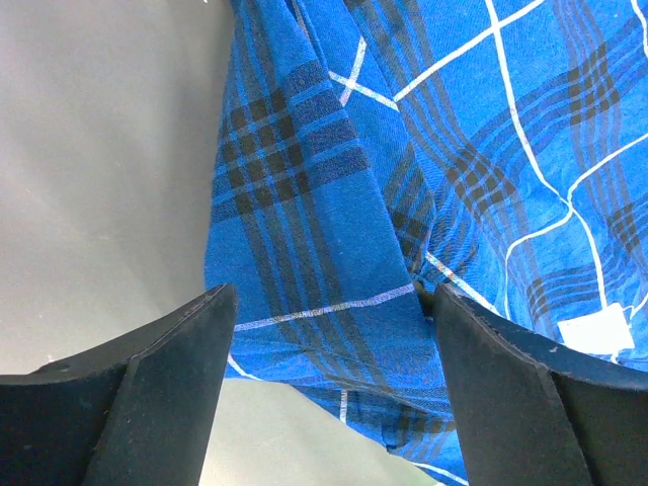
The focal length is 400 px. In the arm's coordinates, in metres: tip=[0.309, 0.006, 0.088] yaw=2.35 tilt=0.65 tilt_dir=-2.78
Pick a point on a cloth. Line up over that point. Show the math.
Cloth: pixel (408, 141)
Where the gripper would land: (331, 294)
Gap right in the image ≈ 0.053 m
Gap up in the image ≈ 0.053 m
Image right, in the arm's axes = (cos(yaw), sin(yaw)) = (cos(2.35), sin(2.35)) = (-0.703, 0.711)
Image up, in the arm's axes = (-sin(yaw), cos(yaw)) = (-0.711, -0.703)
Move = gap right · image right + gap up · image up = 0.053 · (-0.703, 0.711) + 0.053 · (-0.711, -0.703) = (-0.075, 0.000) m
Target = tip + move = (0.309, 0.006) + (-0.075, 0.000) = (0.234, 0.006) m
Length of the move = √((-0.075)² + 0.000²) = 0.075 m
Lined up to begin with (within 0.02 m)? 0.075 ≥ 0.02, so no
